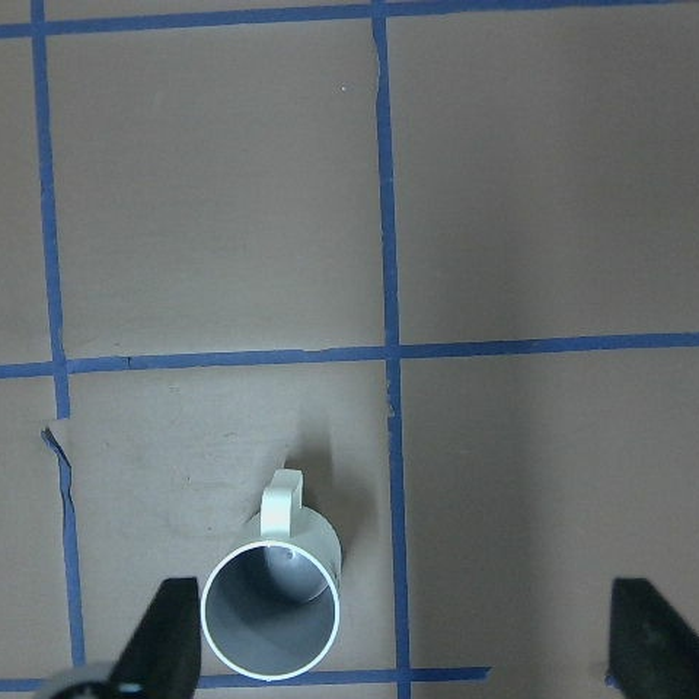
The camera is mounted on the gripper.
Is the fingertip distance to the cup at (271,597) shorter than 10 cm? no
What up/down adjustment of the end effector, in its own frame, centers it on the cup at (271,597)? down: 15.3 cm
